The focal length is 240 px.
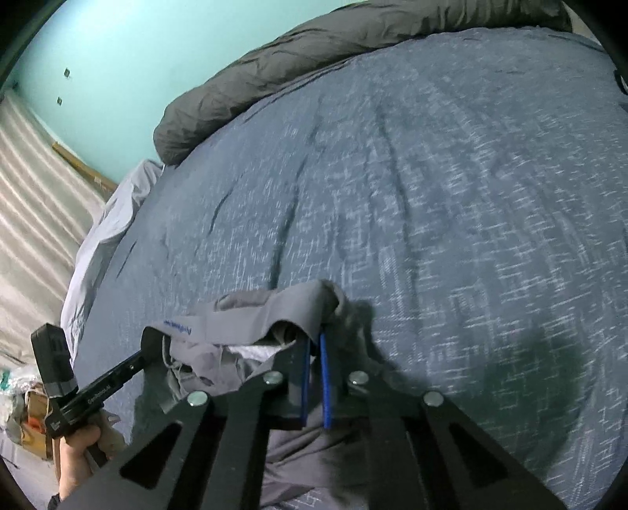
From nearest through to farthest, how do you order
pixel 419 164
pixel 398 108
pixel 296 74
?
pixel 419 164 → pixel 398 108 → pixel 296 74

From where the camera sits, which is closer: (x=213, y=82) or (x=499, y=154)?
(x=499, y=154)

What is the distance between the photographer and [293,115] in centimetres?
42.2

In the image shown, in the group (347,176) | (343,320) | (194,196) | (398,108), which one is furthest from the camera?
(194,196)

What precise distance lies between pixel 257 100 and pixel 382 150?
0.65 metres

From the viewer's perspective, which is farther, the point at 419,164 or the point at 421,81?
the point at 421,81

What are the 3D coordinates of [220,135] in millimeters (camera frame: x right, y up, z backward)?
(-313, 447, -669)

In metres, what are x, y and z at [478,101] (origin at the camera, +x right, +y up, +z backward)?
(0.195, 0.202, -0.183)

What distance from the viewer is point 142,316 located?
325 mm

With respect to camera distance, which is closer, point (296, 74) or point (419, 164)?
point (419, 164)

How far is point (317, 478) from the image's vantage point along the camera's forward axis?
9.6 centimetres

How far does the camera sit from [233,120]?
2.282ft

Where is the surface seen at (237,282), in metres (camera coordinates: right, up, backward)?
(-0.076, -0.012, -0.228)

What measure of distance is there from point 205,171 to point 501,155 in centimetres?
59.2

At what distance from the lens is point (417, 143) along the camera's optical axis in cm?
19.7

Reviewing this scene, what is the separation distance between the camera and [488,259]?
0.12 m

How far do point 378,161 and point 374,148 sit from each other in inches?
1.02

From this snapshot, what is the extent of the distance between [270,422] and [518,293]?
0.458ft

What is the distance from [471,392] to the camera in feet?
0.31

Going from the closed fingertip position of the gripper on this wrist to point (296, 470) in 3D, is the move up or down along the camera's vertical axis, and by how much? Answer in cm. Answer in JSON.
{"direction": "down", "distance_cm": 7.9}

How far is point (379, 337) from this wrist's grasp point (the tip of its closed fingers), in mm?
38

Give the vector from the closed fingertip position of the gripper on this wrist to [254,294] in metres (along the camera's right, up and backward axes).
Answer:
(-0.049, 0.017, -0.062)

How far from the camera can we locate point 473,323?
4.31 inches

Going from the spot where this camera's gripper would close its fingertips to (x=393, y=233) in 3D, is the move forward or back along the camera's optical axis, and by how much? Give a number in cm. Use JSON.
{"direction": "forward", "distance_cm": 3.5}

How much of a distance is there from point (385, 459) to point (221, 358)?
0.517 ft

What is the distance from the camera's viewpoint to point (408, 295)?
0.453 feet

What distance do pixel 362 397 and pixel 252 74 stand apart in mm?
868
